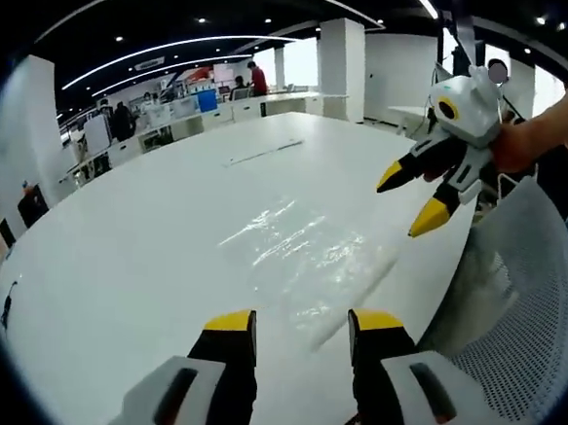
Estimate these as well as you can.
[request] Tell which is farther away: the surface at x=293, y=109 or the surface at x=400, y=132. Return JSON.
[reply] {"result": "surface at x=293, y=109"}
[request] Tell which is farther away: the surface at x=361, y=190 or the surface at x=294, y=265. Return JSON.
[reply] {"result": "surface at x=361, y=190"}
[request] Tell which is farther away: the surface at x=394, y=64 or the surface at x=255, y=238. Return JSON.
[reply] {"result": "surface at x=394, y=64"}
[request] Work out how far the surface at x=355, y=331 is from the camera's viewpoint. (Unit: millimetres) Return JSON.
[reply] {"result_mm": 80}
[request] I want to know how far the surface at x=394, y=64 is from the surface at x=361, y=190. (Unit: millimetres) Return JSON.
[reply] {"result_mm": 5021}
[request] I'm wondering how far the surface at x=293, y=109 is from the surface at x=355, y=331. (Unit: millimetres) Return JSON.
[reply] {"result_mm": 3631}
